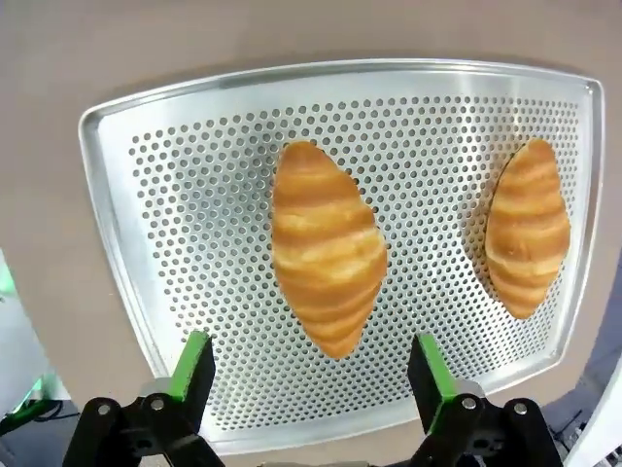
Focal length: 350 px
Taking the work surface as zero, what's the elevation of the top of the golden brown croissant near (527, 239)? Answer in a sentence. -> Its top is 5.1 centimeters up.
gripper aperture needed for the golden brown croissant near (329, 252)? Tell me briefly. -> roughly 6.6 centimeters
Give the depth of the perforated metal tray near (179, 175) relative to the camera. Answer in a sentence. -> The camera is 20.7 centimeters from the perforated metal tray near (179, 175).
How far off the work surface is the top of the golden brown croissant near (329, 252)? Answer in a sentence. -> Its top is 5.0 centimeters up.
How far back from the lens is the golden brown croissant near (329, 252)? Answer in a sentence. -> The depth is 18.9 centimeters.
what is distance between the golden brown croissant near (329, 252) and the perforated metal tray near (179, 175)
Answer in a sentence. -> I get 10.5 centimeters.
